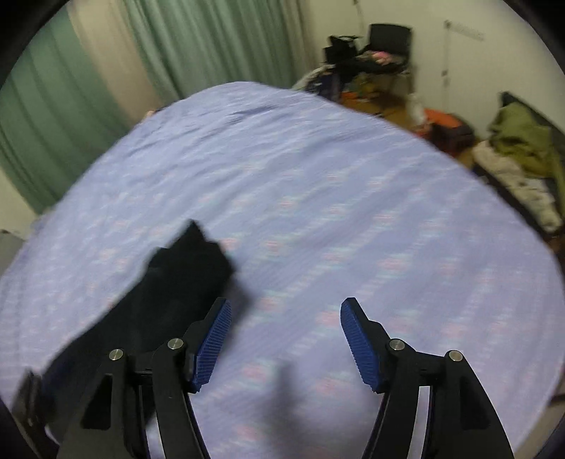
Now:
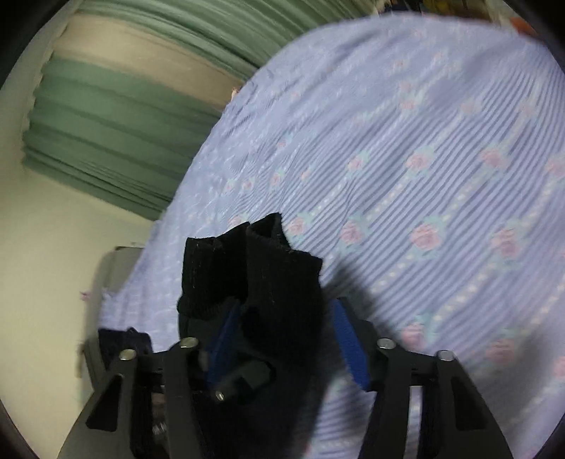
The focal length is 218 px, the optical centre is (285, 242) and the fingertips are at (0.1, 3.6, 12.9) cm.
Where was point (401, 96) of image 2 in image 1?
[251, 161]
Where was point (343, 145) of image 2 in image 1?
[200, 187]
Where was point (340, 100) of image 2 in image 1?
[215, 154]
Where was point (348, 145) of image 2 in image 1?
[202, 188]
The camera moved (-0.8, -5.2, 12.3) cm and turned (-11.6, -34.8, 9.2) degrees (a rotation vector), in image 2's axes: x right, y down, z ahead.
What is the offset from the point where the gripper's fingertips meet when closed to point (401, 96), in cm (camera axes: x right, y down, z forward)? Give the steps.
In image 1: (251, 161)
Lens distortion: too large to triangulate
Depth ≈ 16.9 cm
Right of the camera ≈ 12.4 cm
Down from the camera ≈ -15.6 cm
From the fingertips = (right, down, depth) - fingertips = (12.4, -15.6, 16.9) - (0.1, 3.6, 12.9) = (12.3, -19.2, 4.0) cm
Between the fingers? no
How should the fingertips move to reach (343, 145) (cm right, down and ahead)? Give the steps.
In image 1: (200, 187)
Lens distortion: too large to triangulate
Depth ≈ 21.1 cm
Right of the camera ≈ 6.1 cm
Down from the camera ≈ -10.4 cm
From the fingertips = (right, down, depth) - fingertips = (6.1, -10.4, 21.1) - (0.1, 3.6, 12.9) = (6.0, -14.0, 8.2) cm
Between the fingers? no
